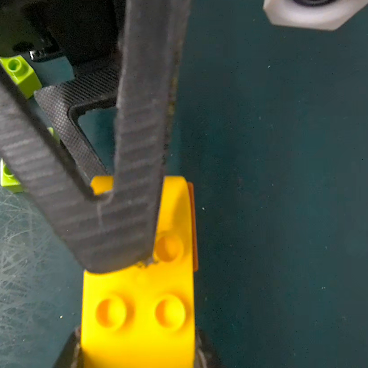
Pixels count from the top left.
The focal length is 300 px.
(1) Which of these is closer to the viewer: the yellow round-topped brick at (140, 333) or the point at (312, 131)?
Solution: the yellow round-topped brick at (140, 333)
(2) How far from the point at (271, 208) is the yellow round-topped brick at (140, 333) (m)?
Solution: 0.152 meters
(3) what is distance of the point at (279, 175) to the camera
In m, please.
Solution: 0.225 meters
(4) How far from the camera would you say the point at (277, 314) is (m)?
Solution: 0.203 meters
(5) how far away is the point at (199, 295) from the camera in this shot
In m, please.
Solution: 0.194 meters
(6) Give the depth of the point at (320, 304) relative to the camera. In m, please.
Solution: 0.210 meters
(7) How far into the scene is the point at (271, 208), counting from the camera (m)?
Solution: 0.218 meters
